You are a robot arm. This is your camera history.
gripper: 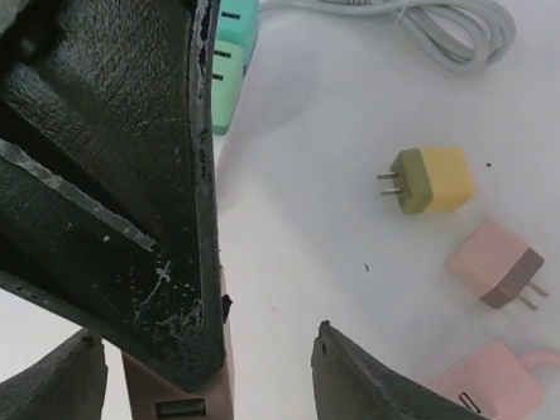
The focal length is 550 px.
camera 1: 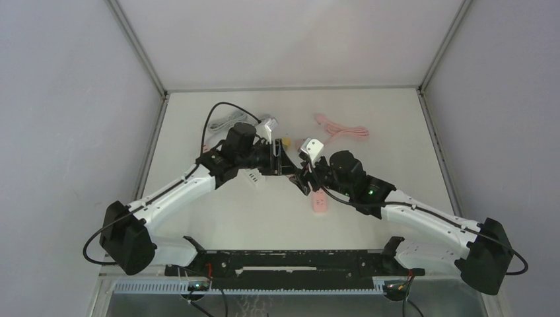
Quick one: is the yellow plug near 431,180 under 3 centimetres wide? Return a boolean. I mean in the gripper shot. false
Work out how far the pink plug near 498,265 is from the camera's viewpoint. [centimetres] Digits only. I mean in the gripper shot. 34.9
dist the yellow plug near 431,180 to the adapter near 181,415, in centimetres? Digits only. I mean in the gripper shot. 29.6
